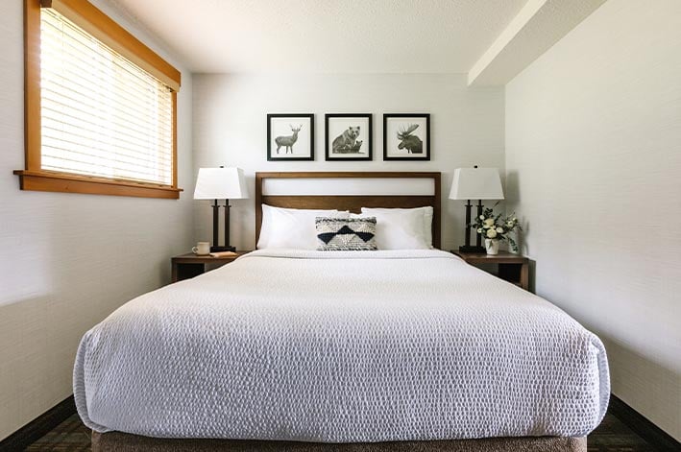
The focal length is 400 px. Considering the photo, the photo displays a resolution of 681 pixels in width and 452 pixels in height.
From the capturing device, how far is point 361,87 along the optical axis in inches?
150

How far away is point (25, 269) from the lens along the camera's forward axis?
1892mm

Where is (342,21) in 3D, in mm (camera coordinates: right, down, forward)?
(13, -1401, 2766)

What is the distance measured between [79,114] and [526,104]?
3.29 metres

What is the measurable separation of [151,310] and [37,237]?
1.01 metres

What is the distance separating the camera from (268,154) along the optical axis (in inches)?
151

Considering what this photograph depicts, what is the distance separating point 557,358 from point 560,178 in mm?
1903

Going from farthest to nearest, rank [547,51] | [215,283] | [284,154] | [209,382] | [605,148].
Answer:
[284,154] > [547,51] > [605,148] > [215,283] > [209,382]

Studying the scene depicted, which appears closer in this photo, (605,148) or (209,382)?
(209,382)

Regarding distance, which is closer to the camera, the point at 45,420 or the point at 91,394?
the point at 91,394

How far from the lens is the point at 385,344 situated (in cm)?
132

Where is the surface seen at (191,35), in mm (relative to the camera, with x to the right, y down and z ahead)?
(-1114, -1423, 3021)

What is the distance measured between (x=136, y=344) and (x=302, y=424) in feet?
1.98

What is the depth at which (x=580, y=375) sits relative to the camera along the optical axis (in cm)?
133

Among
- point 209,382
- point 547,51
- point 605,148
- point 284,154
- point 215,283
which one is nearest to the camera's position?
point 209,382

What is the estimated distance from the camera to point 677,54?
1783 mm

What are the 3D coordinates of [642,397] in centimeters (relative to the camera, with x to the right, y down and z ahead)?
(152, 87, 204)

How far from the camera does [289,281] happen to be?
196 centimetres

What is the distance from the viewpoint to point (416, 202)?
383cm

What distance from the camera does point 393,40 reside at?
307 centimetres

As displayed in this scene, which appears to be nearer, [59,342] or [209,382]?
[209,382]

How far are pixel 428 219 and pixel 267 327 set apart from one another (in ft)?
8.46

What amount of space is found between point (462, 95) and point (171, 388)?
352 centimetres
